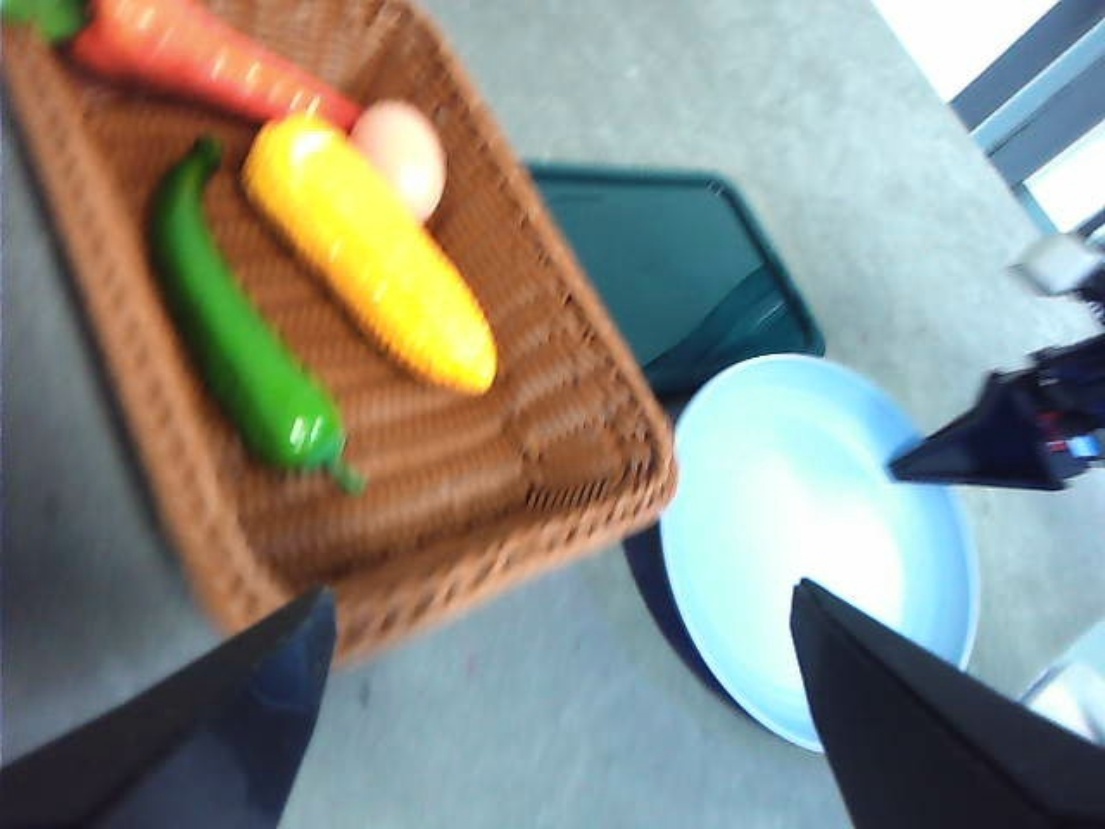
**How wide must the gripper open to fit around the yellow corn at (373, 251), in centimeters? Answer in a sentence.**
Measured across, the yellow corn at (373, 251) comes to 4.7 cm.

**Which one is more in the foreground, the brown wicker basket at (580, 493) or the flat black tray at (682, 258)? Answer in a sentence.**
Looking at the brown wicker basket at (580, 493) and the flat black tray at (682, 258), what sits nearer the lens is the brown wicker basket.

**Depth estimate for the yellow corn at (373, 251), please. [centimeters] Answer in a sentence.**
Seen from the camera, the yellow corn at (373, 251) lies at a depth of 31.8 cm.

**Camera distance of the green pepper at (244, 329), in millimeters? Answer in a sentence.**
The green pepper at (244, 329) sits 285 mm from the camera.

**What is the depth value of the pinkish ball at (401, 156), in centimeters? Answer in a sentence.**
The range from the camera to the pinkish ball at (401, 156) is 36.1 cm.

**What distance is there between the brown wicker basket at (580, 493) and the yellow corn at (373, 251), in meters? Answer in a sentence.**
Between the brown wicker basket at (580, 493) and the yellow corn at (373, 251), the distance is 0.133 m.

